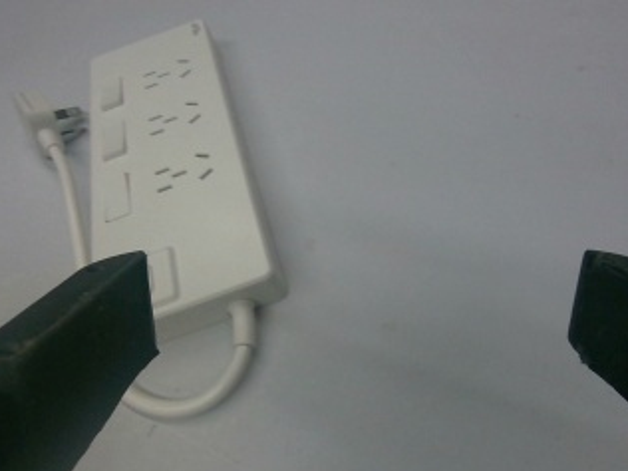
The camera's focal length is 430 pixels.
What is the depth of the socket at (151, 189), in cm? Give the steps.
Real size ≈ 8.6 cm
Opposite edges: (92, 207), (244, 161)
Apparent size = √((244 - 92)² + (207 - 161)²) = 159 px
Distance = focal length × real size / apparent size = 430 × 8.6 / 159 = 23.3 cm
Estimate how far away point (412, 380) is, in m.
0.180
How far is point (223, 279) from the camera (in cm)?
19.2
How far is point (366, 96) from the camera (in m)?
0.269
